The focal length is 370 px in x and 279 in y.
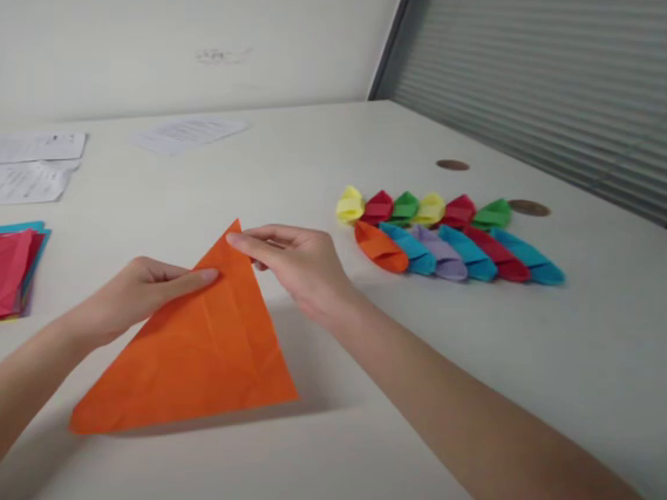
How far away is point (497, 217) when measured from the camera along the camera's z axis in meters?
0.652

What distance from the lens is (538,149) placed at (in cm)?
90.6

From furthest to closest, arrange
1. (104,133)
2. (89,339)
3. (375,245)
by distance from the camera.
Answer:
(104,133) > (375,245) > (89,339)

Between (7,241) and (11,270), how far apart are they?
0.077 meters

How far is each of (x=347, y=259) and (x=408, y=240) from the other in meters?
0.087

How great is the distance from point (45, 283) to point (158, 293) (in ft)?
0.838

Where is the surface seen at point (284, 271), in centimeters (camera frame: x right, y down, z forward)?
(-3.9, 2.3, 30.0)

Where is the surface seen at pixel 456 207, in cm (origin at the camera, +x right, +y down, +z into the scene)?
(17.2, -8.8, 65.5)

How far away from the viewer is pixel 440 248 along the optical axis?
1.853 ft

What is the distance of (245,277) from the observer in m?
0.315

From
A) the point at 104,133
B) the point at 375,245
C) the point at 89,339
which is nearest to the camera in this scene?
the point at 89,339

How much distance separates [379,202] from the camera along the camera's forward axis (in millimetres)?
631

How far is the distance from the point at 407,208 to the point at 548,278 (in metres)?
0.194

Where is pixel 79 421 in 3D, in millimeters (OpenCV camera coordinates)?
(-188, 177, 256)

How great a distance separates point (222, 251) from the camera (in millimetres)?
308

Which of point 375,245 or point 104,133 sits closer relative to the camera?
point 375,245

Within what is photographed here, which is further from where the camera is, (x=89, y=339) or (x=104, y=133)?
(x=104, y=133)

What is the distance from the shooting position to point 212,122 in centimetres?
88.1

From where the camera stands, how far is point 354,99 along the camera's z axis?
1271 millimetres

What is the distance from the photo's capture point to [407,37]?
1.040 meters

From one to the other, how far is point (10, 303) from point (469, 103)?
41.27 inches

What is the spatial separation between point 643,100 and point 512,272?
48.2 cm
